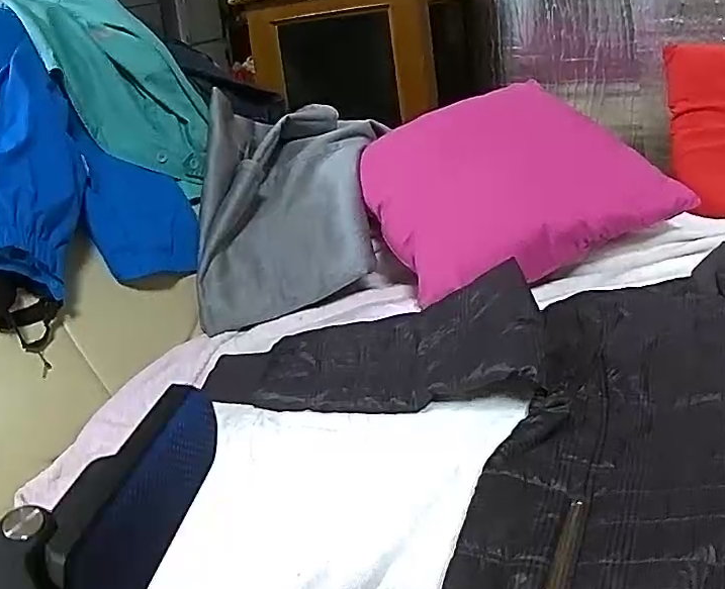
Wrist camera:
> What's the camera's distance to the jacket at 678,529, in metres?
0.377
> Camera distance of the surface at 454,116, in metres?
0.880
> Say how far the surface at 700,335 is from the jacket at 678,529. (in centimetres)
28.5
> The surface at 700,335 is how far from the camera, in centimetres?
59.2
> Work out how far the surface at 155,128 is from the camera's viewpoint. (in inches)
33.8
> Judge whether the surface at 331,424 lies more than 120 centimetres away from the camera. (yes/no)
no
